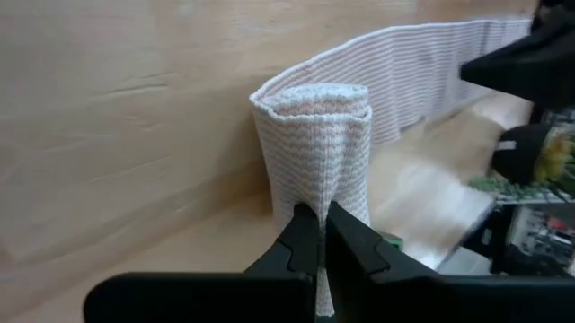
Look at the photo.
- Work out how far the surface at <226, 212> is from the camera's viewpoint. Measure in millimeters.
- It's 145 mm away.
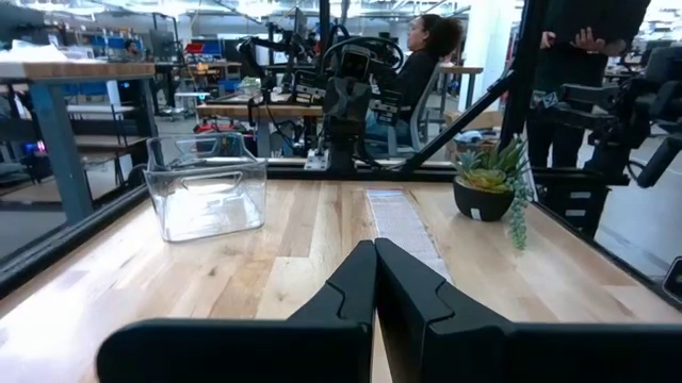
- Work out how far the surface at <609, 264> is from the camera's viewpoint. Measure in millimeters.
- It's 438 mm away.
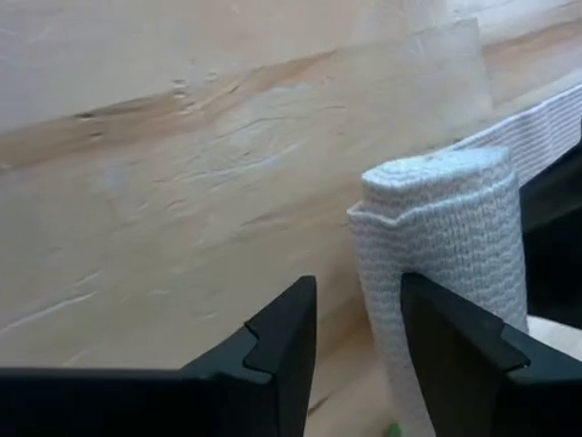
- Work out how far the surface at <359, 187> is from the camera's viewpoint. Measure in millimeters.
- It's 149 mm away.
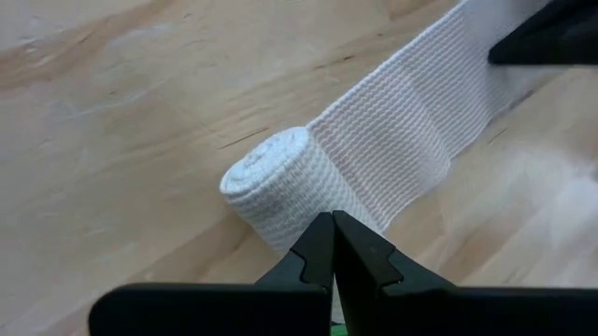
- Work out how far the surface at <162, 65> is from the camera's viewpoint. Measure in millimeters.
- It's 115 mm away.
